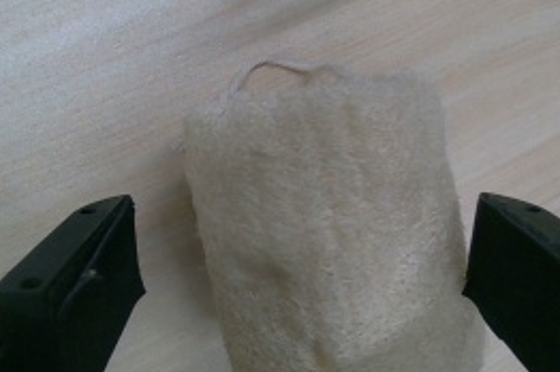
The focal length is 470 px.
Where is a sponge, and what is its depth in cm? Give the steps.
Position in the image: (334, 257)
Opposite edges: (210, 278), (462, 230)
Span in pixels = sqrt((462 - 210)^2 + (278 - 230)^2) = 257 px
Physical span ≈ 5.3 cm
Distance from the camera = focal length * physical span / span in pixels = 470 * 5.3 / 257 = 9.7 cm
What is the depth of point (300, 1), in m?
0.141
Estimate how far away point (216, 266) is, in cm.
10.2
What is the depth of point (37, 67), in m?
0.125
